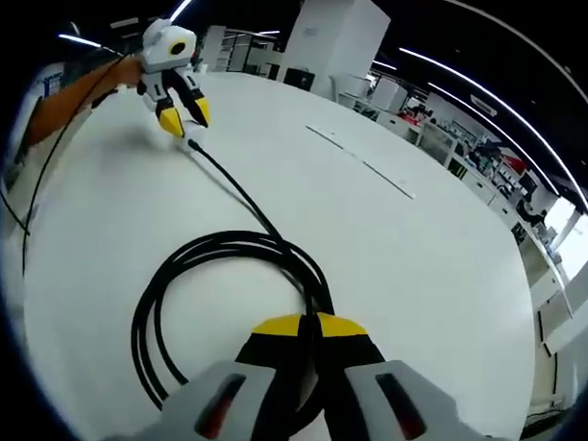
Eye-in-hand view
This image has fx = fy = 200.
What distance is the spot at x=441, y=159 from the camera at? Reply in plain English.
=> I'd estimate 146.2cm.
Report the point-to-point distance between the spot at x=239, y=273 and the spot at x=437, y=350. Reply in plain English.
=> Roughly 19.0cm in a straight line.
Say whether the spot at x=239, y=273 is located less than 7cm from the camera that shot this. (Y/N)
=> N
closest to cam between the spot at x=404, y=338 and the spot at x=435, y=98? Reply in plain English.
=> The nearer one is the spot at x=404, y=338.
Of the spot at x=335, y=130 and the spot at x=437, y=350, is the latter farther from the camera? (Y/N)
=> N
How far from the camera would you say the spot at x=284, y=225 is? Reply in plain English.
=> 19.6cm.
